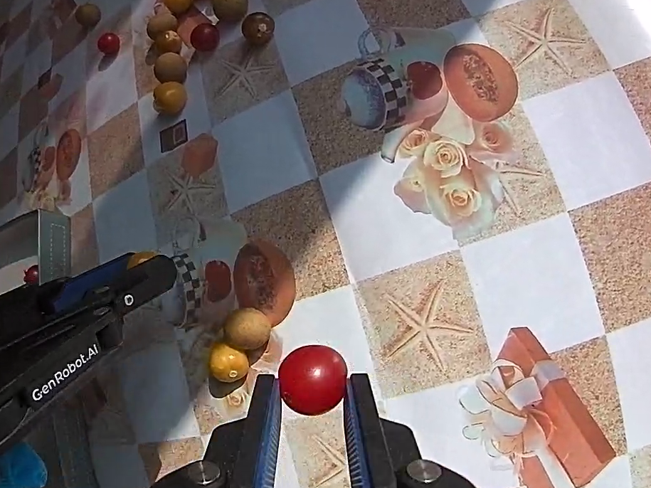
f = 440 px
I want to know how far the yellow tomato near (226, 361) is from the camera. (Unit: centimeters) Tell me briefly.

The distance from the camera to the yellow tomato near (226, 361) is 24.5 cm.

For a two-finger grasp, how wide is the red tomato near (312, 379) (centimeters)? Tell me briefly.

Measured across, the red tomato near (312, 379) comes to 1.8 cm.

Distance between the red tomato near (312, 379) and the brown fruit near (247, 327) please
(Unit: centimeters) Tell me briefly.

distance from the red tomato near (312, 379) to the brown fruit near (247, 327) is roughly 13.1 cm

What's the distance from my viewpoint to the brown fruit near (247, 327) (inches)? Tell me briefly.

Relative to the camera, the brown fruit near (247, 327) sits at a depth of 9.5 in.

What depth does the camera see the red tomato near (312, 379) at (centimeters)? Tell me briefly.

The camera sees the red tomato near (312, 379) at a depth of 11.5 cm.

